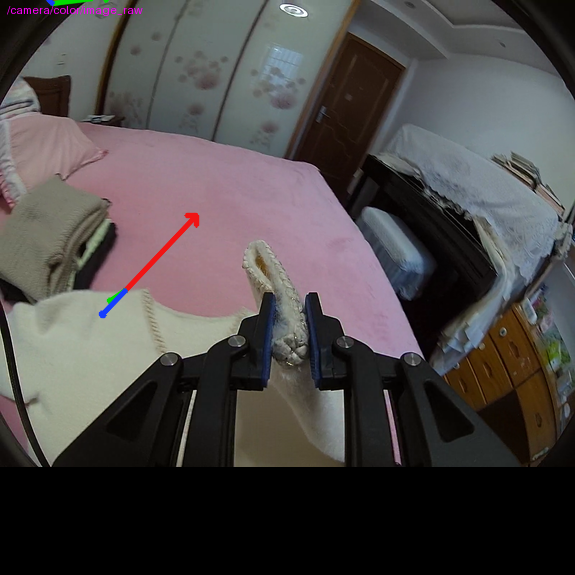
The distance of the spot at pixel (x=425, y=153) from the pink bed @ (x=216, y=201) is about 1.5 metres.
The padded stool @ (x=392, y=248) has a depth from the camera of 1.2 metres.
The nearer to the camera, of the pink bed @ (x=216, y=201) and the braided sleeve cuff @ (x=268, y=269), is the braided sleeve cuff.
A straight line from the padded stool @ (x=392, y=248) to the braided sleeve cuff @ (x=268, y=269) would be 1.2 metres long.
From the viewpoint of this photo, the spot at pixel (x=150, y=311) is 0.3 metres away.
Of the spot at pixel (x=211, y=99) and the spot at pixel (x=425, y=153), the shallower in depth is the spot at pixel (x=425, y=153).
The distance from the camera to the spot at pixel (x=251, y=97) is 1.5 metres.
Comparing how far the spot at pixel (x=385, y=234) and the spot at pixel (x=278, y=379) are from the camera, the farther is the spot at pixel (x=385, y=234).
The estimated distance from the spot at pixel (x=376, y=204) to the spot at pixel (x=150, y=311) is 1.9 metres.
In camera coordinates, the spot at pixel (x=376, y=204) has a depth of 1.9 metres.
